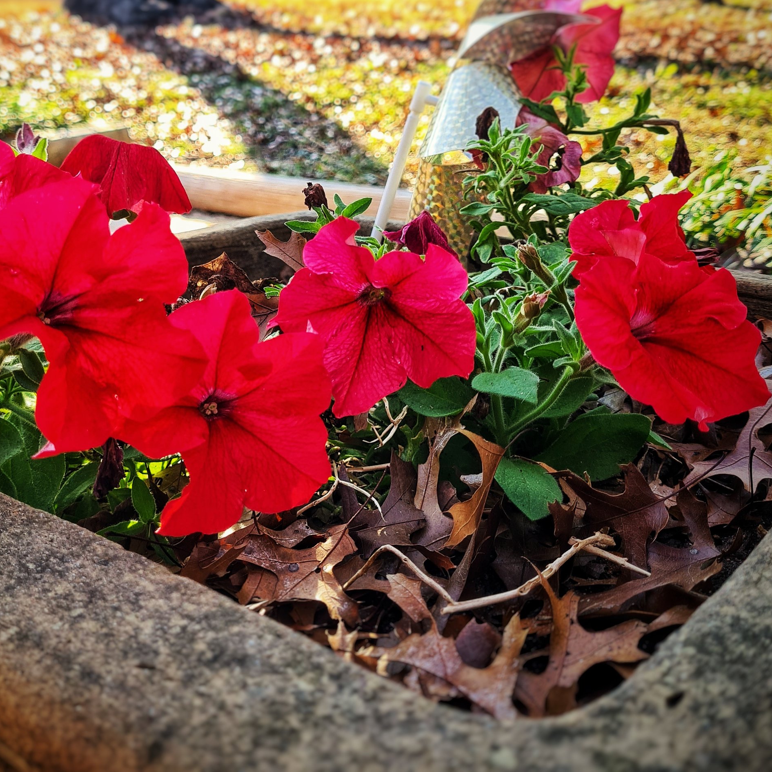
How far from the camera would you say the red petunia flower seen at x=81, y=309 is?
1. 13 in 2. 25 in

1.

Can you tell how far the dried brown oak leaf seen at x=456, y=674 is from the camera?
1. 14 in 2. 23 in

1.

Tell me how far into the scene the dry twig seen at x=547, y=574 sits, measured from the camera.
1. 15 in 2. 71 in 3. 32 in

1.

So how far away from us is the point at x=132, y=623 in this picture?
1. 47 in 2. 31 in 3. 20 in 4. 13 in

4.

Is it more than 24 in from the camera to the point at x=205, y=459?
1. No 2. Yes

1.

